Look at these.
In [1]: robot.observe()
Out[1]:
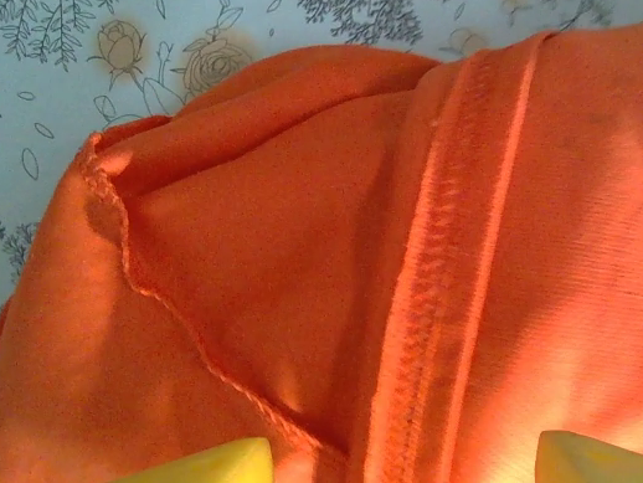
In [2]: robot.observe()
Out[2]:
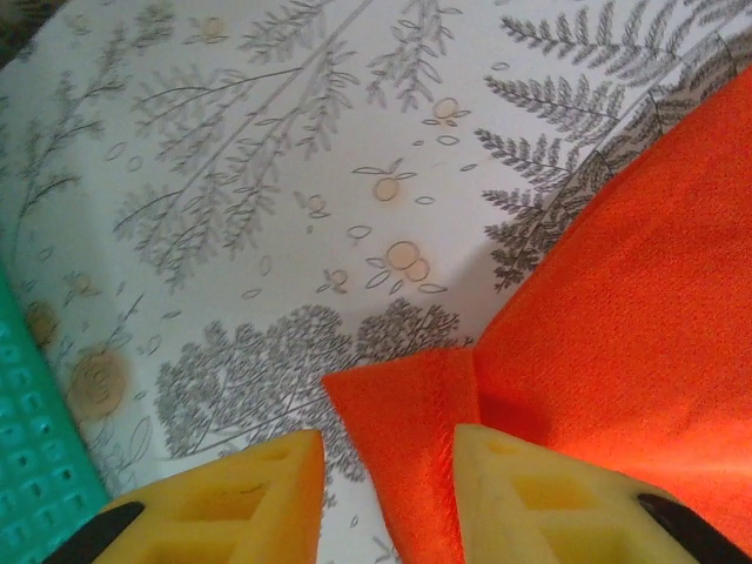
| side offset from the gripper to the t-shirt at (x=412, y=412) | 0.3 inches right. |
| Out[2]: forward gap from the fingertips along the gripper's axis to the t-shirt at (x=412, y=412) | 1.2 inches. |
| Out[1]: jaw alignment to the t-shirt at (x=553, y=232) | 1.3 inches right and 1.4 inches up. |
